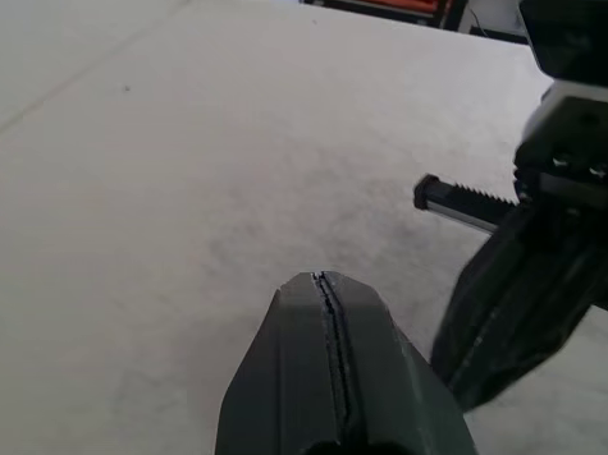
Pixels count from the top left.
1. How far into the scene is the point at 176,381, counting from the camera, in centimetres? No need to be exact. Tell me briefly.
From where the picture was taken, the point at 176,381 is about 18cm away.
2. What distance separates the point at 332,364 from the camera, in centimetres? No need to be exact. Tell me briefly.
In this image, the depth of the point at 332,364 is roughly 7cm.
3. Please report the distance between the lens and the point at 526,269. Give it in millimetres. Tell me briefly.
The point at 526,269 sits 142mm from the camera.
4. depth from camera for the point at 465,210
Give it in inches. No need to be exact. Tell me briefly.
The point at 465,210 has a depth from the camera of 8in.
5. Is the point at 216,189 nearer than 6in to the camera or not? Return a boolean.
false
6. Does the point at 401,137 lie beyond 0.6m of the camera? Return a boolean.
false
